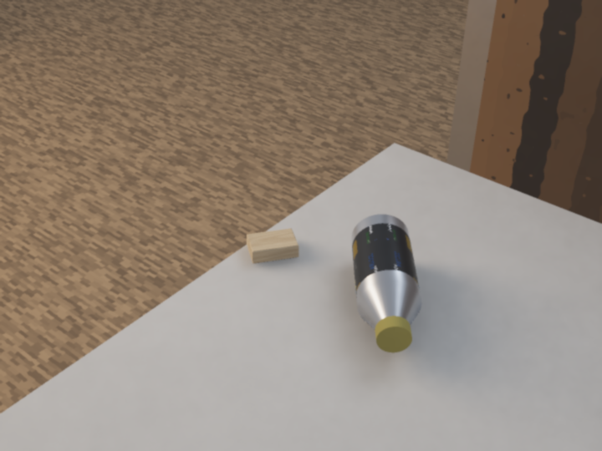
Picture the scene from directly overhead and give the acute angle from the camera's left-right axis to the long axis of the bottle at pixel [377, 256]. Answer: Approximately 90°.
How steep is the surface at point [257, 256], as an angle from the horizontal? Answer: Approximately 90°.
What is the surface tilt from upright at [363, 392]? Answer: Approximately 90°.
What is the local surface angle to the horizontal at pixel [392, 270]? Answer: Approximately 4°.
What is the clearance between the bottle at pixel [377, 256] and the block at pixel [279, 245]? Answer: Approximately 0.052 metres.
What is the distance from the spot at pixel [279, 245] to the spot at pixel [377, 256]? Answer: Approximately 0.118 metres.
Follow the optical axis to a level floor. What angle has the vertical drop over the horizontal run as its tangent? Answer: Approximately 36°.
